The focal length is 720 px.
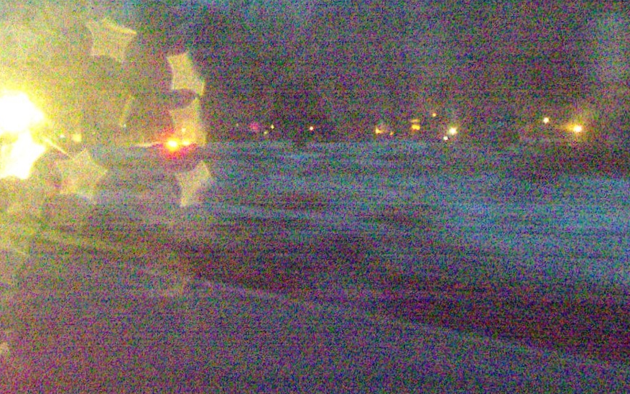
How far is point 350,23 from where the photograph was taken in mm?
66370

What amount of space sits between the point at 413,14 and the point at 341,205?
57253 millimetres

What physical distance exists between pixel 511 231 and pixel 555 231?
1.72 ft

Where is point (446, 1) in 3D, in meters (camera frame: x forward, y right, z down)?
(63.91, 11.59, -16.83)

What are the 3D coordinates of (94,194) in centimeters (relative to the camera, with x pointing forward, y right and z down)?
(1138, -358, -3)

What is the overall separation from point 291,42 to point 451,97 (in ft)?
147

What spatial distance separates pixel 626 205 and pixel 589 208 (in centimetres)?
58

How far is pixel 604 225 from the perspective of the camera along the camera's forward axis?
27.1 feet

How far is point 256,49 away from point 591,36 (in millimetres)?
59273

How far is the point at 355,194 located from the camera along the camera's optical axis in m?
10.6

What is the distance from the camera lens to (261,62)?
75.8 metres

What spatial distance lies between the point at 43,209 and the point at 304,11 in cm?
6945

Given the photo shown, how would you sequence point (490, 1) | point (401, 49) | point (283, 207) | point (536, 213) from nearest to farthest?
point (536, 213), point (283, 207), point (490, 1), point (401, 49)

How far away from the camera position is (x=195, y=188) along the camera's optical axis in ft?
39.9

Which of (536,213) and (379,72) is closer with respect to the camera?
(536,213)

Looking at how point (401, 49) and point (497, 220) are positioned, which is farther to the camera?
point (401, 49)

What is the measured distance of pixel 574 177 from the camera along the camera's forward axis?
48.2ft

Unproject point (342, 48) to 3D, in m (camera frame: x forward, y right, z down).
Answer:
(66.77, 2.52, -13.46)

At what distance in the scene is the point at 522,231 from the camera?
322 inches

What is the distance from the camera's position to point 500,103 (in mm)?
61823

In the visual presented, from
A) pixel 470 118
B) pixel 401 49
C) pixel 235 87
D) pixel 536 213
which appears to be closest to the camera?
pixel 536 213

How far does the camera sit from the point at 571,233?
25.6 ft
